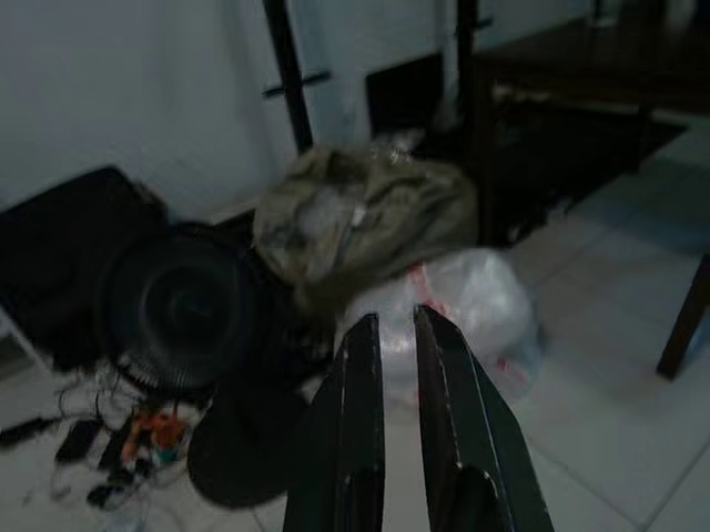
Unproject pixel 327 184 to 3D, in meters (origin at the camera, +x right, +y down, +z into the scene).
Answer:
(-0.089, -0.222, 1.251)

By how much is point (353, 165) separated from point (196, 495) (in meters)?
0.91

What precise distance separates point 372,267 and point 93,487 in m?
0.85

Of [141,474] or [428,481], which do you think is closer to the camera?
[428,481]

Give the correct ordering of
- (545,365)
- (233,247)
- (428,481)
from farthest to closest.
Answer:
(545,365) → (233,247) → (428,481)

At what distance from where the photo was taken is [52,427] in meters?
1.25

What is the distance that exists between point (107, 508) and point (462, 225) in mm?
1093

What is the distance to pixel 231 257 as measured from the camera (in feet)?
2.99

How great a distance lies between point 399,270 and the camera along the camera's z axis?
113.8 cm

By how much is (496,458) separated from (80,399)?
60.29 inches

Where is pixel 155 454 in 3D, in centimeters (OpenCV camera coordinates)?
(-50.6, 46.9, 111.9)

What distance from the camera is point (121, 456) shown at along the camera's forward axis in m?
1.12

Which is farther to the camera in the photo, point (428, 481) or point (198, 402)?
point (198, 402)

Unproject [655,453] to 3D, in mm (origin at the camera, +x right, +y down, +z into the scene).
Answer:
(633, 405, 974)

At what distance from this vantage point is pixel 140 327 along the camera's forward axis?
80.1 cm

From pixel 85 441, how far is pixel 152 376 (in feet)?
1.91

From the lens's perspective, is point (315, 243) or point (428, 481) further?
point (315, 243)

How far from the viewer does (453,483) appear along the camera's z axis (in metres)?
0.07

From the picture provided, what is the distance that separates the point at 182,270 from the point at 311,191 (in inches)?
18.08

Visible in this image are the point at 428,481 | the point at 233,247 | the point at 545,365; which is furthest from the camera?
the point at 545,365

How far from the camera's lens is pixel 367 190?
1178mm

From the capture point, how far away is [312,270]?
3.390ft

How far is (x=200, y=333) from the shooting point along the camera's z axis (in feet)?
2.84
